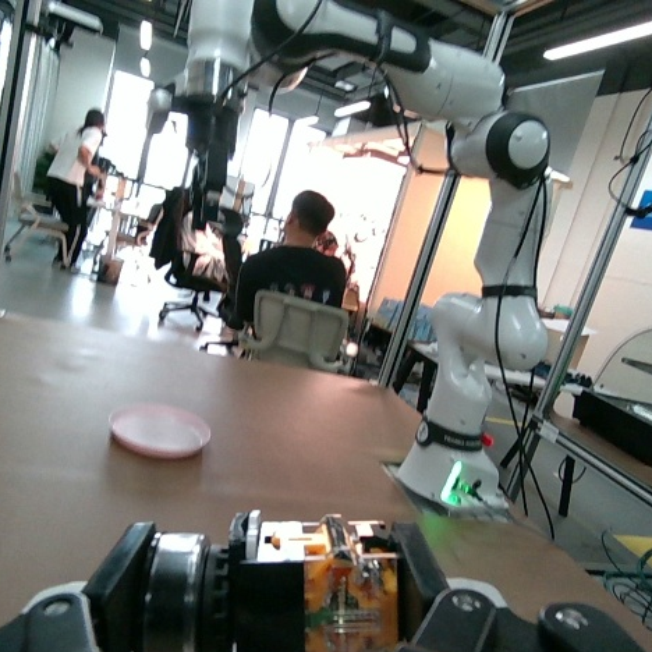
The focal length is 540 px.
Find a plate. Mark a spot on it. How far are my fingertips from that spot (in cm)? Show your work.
Where the fingertips would meet: at (275, 544), depth ≈ 16.4 cm
Plate: at (155, 431), depth ≈ 98.5 cm
Ahead = object depth - fingertip depth = 98.5 - 16.4 = 82.1 cm
Right of the fingertips ≈ -27.1 cm
Down from the fingertips ≈ 10.3 cm
Total distance = √(ahead² + right² + down²) = √(82.1² + (-27.1)² + 10.3²) = 87.1 cm
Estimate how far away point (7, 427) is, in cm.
88.7
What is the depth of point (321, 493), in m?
0.963
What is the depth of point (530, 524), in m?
1.063
